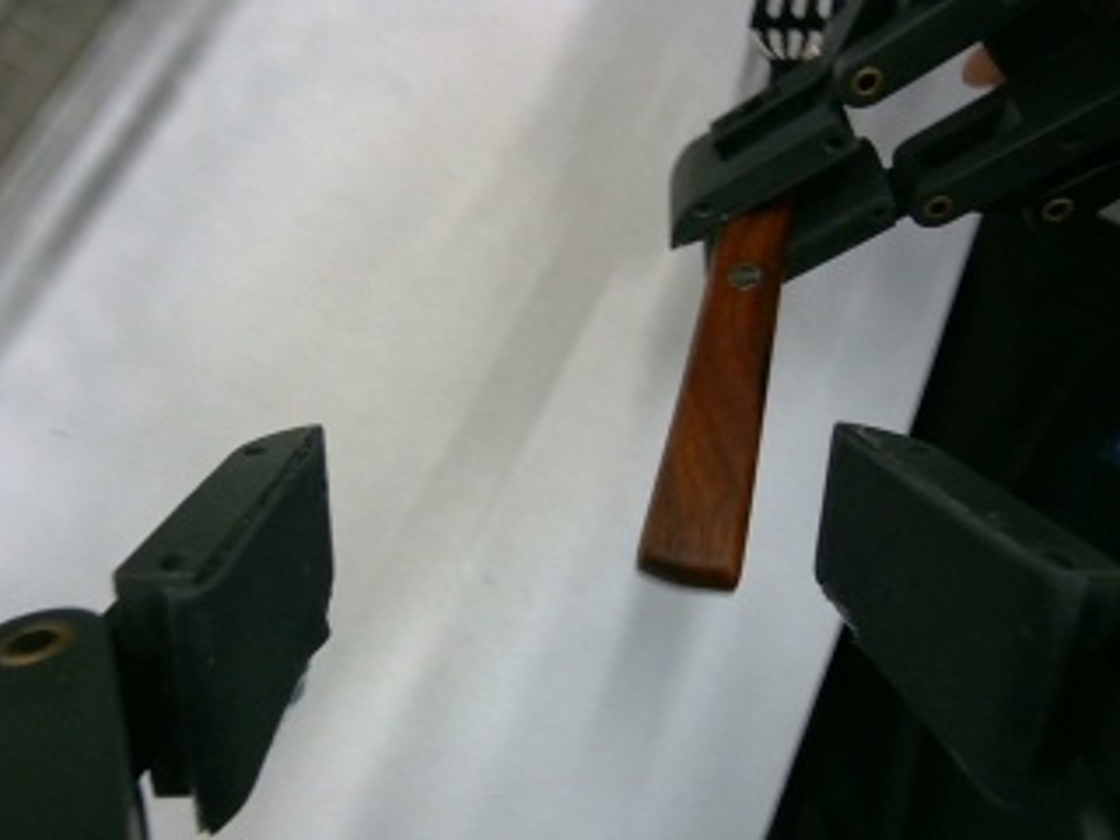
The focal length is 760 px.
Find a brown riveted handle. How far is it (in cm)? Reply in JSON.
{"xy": [694, 530], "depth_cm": 12.5}
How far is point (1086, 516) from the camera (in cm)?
25.2
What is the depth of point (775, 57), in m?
0.222
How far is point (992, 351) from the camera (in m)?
0.246
